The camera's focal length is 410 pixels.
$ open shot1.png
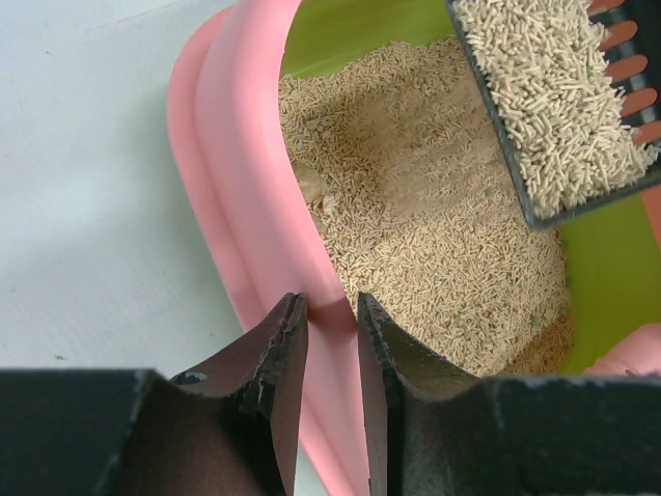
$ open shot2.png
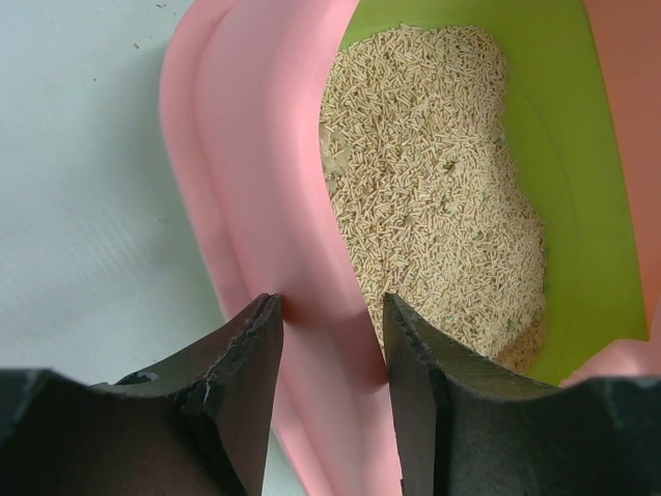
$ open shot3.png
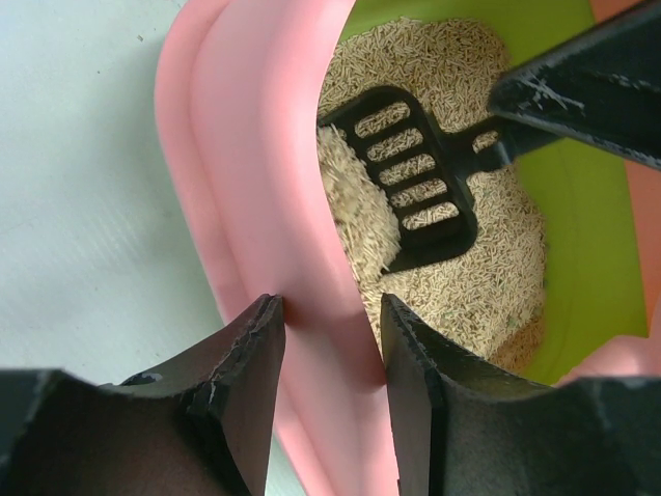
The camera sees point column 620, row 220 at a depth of twenty-eight centimetres.
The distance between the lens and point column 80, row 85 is twenty-one centimetres.
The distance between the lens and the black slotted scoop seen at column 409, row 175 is twenty-three centimetres.
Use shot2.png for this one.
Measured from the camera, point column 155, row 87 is twenty-two centimetres away.
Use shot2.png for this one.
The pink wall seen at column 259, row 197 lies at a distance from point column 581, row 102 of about twenty-five centimetres.
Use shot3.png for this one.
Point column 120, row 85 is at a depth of twenty-two centimetres.
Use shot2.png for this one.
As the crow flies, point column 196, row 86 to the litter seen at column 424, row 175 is seventeen centimetres.
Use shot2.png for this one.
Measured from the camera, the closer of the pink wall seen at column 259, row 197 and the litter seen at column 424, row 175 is the pink wall.
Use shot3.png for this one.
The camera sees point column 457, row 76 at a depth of twenty-nine centimetres.
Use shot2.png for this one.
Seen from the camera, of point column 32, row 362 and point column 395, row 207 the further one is point column 395, row 207.
